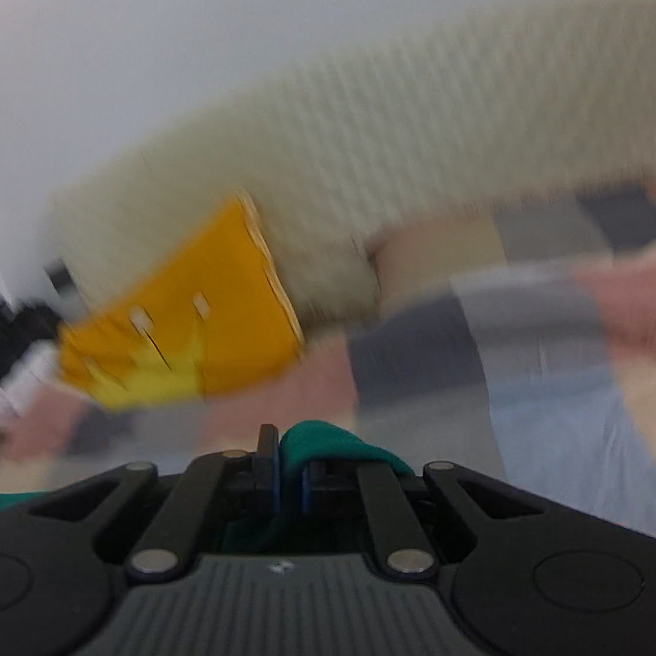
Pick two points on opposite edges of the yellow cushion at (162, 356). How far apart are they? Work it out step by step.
Real span ≈ 41.0 cm
Opposite edges: (102, 403), (274, 269)
Span in pixels = √((274 − 102)² + (403 − 269)²) = 218 px
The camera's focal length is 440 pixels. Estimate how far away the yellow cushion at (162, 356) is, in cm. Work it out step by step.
Distance = focal length × real span ÷ span in pixels = 440 × 41.0 ÷ 218 = 82.8 cm
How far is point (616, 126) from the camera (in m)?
0.56
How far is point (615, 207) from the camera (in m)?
0.54
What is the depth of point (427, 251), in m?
0.63
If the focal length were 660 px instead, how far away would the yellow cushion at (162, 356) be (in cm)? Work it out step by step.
Distance = focal length × real span ÷ span in pixels = 660 × 41.0 ÷ 218 = 124.1 cm
